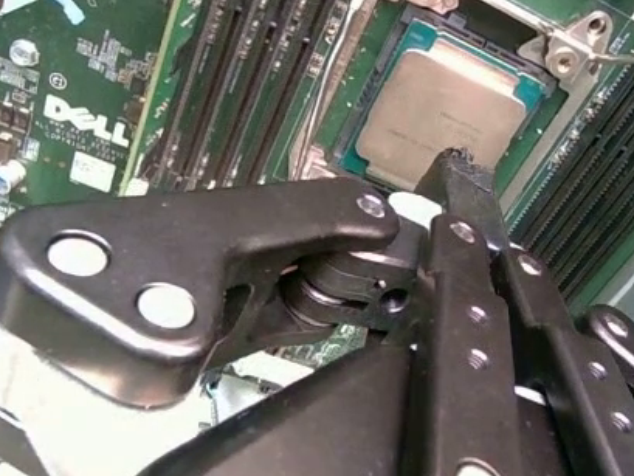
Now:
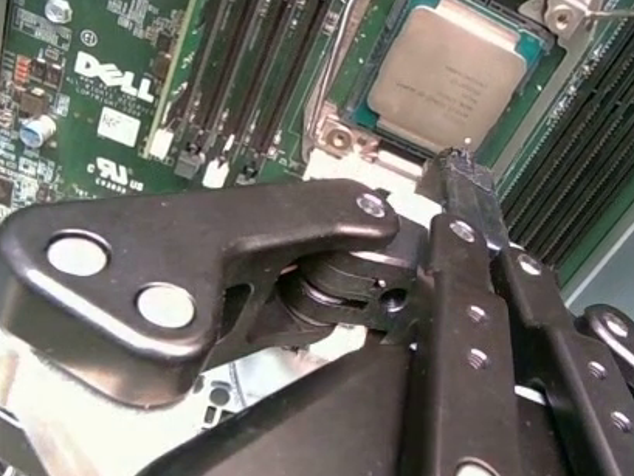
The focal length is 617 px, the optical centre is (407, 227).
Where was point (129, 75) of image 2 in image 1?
[102, 119]
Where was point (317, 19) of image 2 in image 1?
[301, 61]
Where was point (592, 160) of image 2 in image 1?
[596, 205]
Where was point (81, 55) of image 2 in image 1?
[50, 98]
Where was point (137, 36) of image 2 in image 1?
[109, 79]
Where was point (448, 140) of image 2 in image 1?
hidden
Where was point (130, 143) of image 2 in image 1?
[105, 188]
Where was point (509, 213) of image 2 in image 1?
hidden
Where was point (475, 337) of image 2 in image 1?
on the gripper
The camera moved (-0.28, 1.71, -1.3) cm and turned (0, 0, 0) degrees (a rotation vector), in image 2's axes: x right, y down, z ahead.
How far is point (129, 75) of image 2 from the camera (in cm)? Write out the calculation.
Match in image 1: (102, 119)
Lens distortion: small
Without the rotation = (102, 119) rotated by (0, 0, 0) degrees = (102, 119)
Parallax in y = 119 - 75 = 44 px
Pixels from centre = 119 - 227 = -108 px
Depth = (focal length · move down - pixels from centre · move ahead) / parallax = (617 · 1.71 - (-108) · (-1.3)) / 44 = (1055.07 - 140.4) / 44 = 914.67 / 44 = 20.8 cm
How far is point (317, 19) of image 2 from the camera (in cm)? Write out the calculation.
Match in image 1: (301, 61)
Lens distortion: small
Without the rotation = (301, 61) rotated by (0, 0, 0) degrees = (301, 61)
Parallax in y = 61 - 19 = 42 px
Pixels from centre = 61 - 227 = -166 px
Depth = (focal length · move down - pixels from centre · move ahead) / parallax = (617 · 1.71 - (-166) · (-1.3)) / 42 = (1055.07 - 215.8) / 42 = 839.27 / 42 = 20.0 cm
